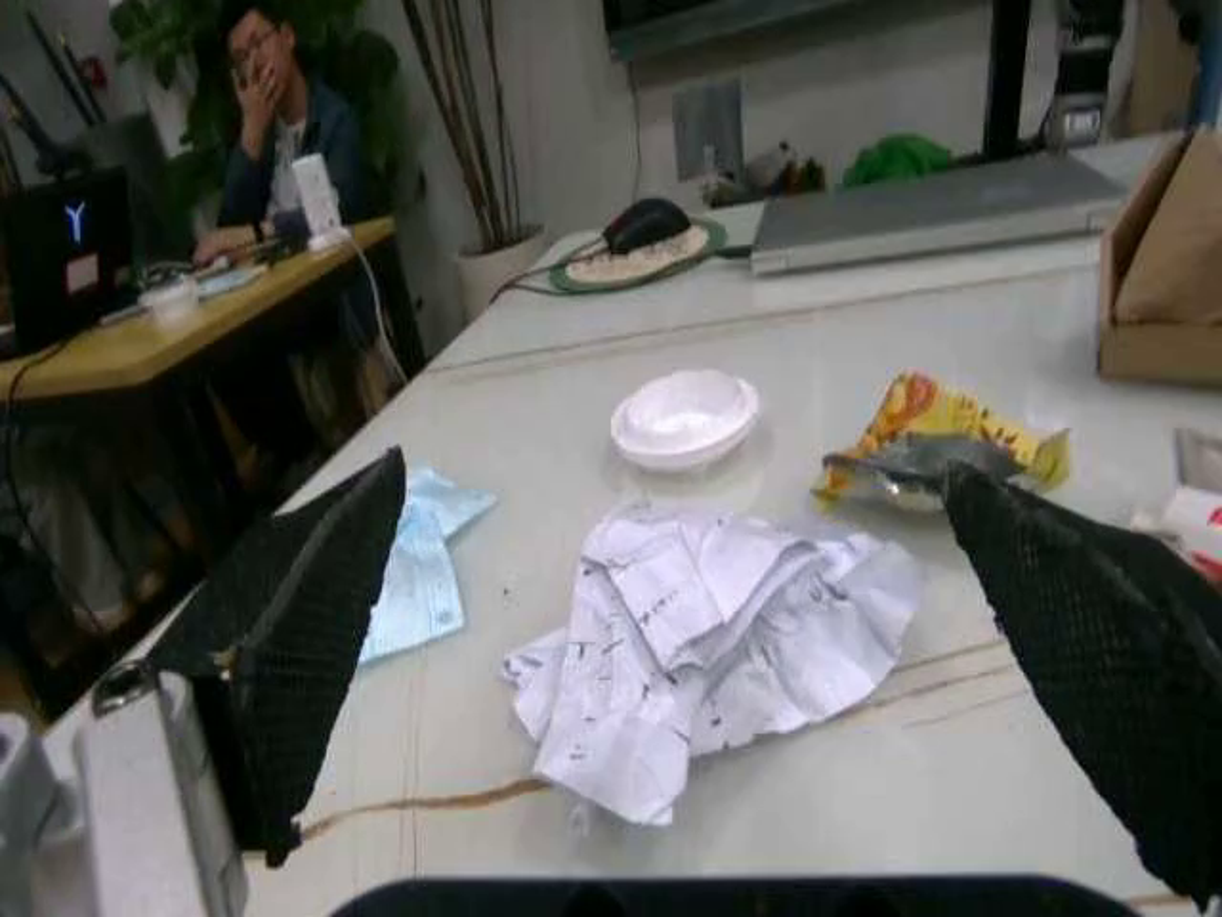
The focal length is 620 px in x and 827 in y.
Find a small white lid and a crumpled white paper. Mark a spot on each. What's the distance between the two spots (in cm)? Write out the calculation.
Small white lid: at (684, 413), depth ≈ 42.4 cm
Crumpled white paper: at (716, 633), depth ≈ 21.6 cm
Gap across the image ≈ 7.1 cm
Depth gap = 42.4 - 21.6 = 20.8 cm
Distance = sqrt(gap across the image^2 + depth gap^2) = sqrt(7.1^2 + 20.8^2) = 22.0 cm
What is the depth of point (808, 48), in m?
2.165
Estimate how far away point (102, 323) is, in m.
1.423
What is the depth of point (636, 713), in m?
0.208
